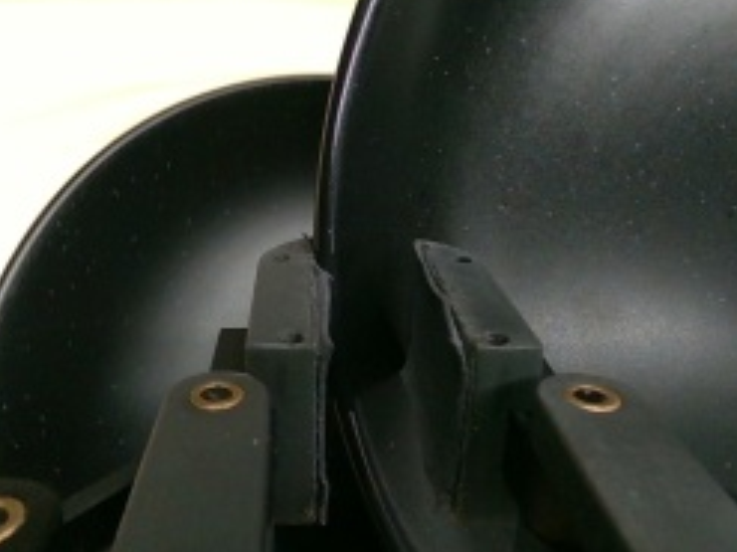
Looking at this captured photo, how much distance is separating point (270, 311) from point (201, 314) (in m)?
0.080

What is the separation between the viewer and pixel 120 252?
147 mm

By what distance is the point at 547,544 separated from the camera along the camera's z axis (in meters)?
0.070

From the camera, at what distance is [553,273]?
144mm

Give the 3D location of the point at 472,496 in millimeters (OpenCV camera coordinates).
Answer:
(13, 27, 81)

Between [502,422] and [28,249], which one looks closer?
[502,422]

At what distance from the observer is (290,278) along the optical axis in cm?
9.5

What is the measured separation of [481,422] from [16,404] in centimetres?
9.1

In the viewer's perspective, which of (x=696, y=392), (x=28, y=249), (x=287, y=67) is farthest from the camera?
(x=287, y=67)

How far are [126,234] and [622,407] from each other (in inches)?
4.57

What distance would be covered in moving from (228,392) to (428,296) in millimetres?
35

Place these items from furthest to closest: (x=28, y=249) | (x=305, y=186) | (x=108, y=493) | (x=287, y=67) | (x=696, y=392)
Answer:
(x=287, y=67)
(x=305, y=186)
(x=696, y=392)
(x=28, y=249)
(x=108, y=493)

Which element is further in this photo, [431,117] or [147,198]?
[147,198]

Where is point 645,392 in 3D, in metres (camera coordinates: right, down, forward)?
(0.061, 0.026, 0.148)

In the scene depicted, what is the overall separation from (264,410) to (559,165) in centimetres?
9.6

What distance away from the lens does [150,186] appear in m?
0.156

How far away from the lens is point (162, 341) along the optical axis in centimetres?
15.0

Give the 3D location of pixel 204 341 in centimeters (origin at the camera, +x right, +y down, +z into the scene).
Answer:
(-4.1, 1.6, 15.8)

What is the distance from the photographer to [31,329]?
0.413ft

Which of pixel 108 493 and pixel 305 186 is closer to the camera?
pixel 108 493

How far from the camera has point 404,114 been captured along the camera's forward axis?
11.5cm

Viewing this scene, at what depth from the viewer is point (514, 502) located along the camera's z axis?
0.268 feet

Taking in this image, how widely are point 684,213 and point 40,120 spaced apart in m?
0.177
